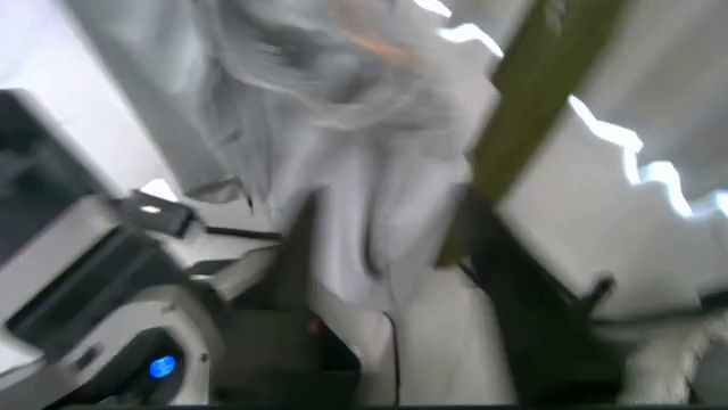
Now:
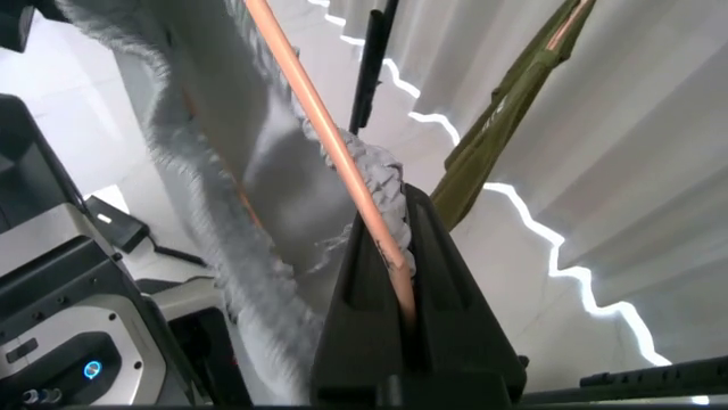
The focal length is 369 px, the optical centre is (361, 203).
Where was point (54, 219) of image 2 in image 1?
[82, 214]
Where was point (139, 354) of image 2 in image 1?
[203, 346]
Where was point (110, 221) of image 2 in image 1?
[159, 211]
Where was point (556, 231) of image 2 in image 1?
[630, 133]
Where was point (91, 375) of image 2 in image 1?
[159, 374]
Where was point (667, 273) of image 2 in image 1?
out of view
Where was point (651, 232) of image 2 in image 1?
out of view
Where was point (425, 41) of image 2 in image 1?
out of view
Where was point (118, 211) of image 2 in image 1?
[163, 200]
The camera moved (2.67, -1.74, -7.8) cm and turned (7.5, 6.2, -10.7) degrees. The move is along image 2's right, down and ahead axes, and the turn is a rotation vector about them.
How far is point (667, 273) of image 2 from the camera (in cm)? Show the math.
Same point in image 1: out of view, so can't triangulate
Estimated depth ~ 105.8 cm
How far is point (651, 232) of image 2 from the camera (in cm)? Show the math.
Same point in image 1: out of view, so can't triangulate
Estimated depth ~ 104.7 cm
